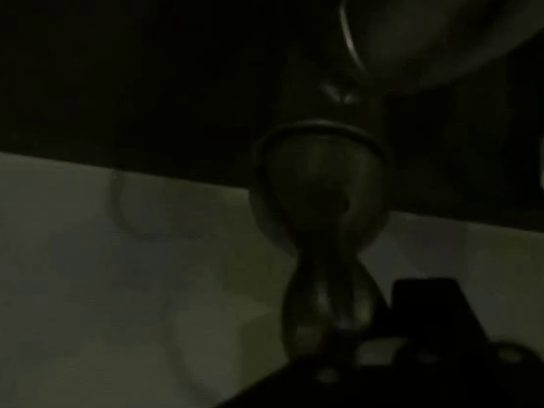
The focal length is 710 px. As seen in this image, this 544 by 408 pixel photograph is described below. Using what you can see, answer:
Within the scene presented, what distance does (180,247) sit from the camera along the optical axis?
34.6cm

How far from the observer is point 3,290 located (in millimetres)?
332

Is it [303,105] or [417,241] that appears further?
[417,241]

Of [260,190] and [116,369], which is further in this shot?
[116,369]

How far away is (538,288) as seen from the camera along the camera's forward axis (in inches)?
13.84

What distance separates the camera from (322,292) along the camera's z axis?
0.538 ft

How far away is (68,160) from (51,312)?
76mm

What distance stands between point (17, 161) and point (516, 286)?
10.01 inches

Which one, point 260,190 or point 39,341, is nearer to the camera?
point 260,190

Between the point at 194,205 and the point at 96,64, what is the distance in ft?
0.28

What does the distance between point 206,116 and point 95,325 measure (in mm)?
116

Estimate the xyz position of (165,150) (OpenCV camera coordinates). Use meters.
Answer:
(-0.052, -0.026, 0.356)

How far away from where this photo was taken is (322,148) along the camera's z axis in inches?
9.17

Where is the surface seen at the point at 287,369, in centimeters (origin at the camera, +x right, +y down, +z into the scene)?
(0.3, 2.9, 12.1)

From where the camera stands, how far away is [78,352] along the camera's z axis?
1.065 feet

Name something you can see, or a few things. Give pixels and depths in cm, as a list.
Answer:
- handle [332,295]: 16.3 cm

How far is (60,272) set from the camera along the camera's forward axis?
1.107 ft

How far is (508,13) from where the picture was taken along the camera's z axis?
11.9 centimetres
